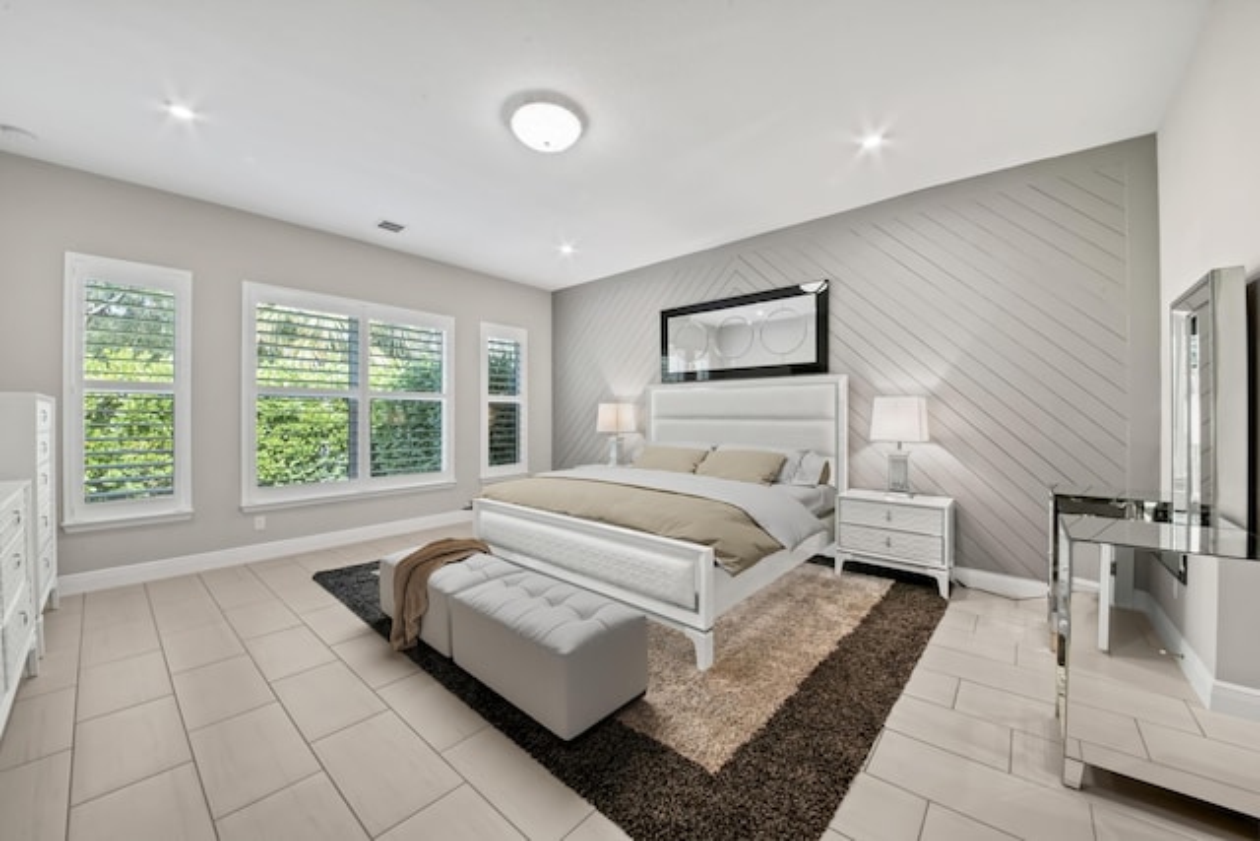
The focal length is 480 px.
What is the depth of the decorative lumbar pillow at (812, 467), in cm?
371.5
